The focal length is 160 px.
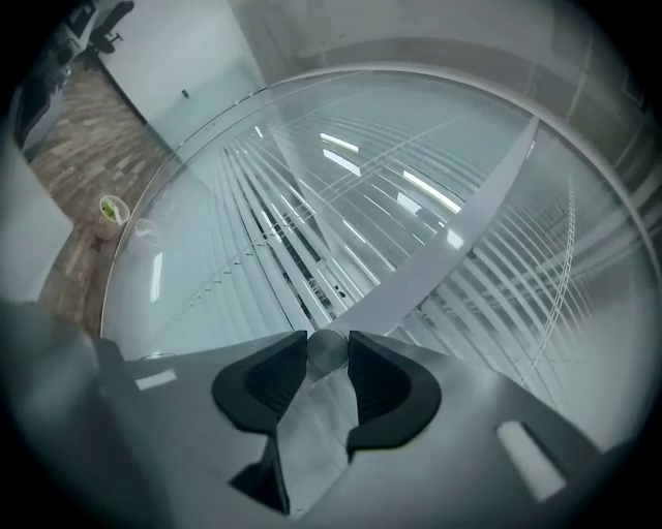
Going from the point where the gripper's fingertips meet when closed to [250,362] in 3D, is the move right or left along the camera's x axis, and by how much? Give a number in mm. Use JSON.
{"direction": "left", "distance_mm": 31}

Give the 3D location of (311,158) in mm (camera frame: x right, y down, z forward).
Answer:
(-40, -208, 279)

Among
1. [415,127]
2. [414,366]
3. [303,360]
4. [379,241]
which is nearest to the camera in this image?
[414,366]

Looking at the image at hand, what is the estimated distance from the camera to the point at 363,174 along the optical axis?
23.0 centimetres

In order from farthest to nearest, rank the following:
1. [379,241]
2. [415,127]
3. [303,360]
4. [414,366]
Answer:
1. [415,127]
2. [379,241]
3. [303,360]
4. [414,366]

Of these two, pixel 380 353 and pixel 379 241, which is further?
pixel 379 241

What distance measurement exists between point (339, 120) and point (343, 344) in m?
0.497

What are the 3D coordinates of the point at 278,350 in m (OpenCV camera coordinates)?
(-0.030, 0.050, 0.078)

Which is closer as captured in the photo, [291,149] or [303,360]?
[303,360]

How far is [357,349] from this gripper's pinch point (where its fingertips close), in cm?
2.7

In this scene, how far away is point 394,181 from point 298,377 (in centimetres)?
26.2

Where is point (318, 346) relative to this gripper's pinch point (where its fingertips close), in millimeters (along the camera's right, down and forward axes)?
(-4, 12, 5)

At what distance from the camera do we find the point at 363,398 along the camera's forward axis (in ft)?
0.270

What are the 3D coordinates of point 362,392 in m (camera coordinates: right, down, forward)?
(0.020, 0.087, 0.085)

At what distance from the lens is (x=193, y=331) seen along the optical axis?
18.7cm

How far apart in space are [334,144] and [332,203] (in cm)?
17.8

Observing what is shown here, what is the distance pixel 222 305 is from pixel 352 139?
387mm

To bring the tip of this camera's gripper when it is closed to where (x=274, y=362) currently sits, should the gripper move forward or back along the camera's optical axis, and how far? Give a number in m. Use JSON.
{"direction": "back", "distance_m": 0.035}

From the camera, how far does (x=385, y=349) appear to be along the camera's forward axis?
8.0 cm

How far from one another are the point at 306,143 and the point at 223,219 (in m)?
0.254

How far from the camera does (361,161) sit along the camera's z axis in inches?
9.59

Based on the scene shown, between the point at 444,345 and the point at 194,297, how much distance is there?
1.163 ft

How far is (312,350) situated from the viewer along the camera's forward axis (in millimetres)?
110

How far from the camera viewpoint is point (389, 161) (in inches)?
9.07

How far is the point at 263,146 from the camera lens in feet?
1.206

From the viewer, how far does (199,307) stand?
0.665ft

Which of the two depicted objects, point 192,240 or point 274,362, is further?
point 192,240
